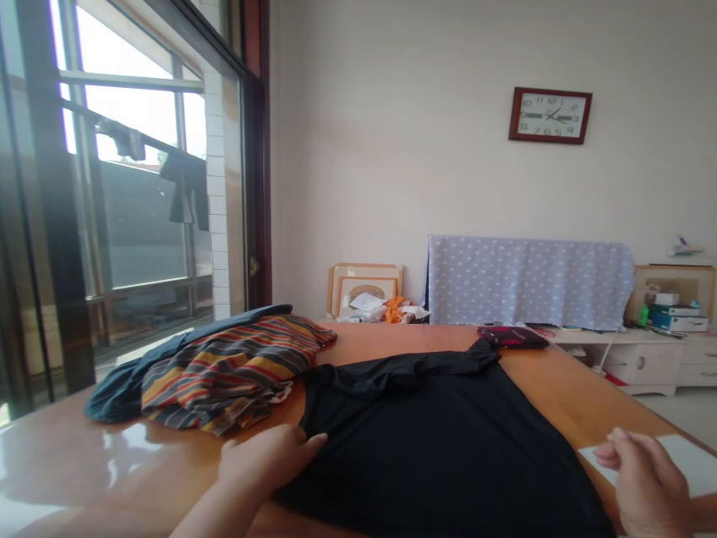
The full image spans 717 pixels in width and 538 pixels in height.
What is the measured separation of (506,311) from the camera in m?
1.57

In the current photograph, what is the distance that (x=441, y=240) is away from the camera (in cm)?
152.3

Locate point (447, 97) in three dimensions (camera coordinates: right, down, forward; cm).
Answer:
(53.8, -137.7, 154.6)

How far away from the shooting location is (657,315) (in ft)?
4.88

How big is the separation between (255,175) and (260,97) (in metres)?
0.49

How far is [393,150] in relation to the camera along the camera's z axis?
1.69 m

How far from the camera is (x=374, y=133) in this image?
1688 mm

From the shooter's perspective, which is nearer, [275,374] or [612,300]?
[275,374]

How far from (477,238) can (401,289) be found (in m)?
0.70

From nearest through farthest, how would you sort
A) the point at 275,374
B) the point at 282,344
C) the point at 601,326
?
the point at 275,374 → the point at 282,344 → the point at 601,326

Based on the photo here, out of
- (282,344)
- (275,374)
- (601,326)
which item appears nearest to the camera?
(275,374)

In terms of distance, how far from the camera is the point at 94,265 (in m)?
3.00

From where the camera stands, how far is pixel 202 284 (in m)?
3.98

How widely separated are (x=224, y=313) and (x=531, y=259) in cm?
197.4

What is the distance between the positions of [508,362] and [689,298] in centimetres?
242.5

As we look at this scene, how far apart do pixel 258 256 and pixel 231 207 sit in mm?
371

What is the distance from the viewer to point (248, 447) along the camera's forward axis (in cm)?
39.2

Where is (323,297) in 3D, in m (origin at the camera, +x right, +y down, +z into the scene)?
(-0.229, 0.272, 2.025)

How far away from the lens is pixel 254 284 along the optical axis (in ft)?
5.82

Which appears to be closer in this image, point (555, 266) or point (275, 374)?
point (275, 374)

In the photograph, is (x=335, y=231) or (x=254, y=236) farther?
(x=335, y=231)

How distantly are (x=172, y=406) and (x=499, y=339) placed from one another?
0.81 m

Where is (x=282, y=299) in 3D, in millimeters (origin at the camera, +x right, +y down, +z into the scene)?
(-521, 290, 2135)
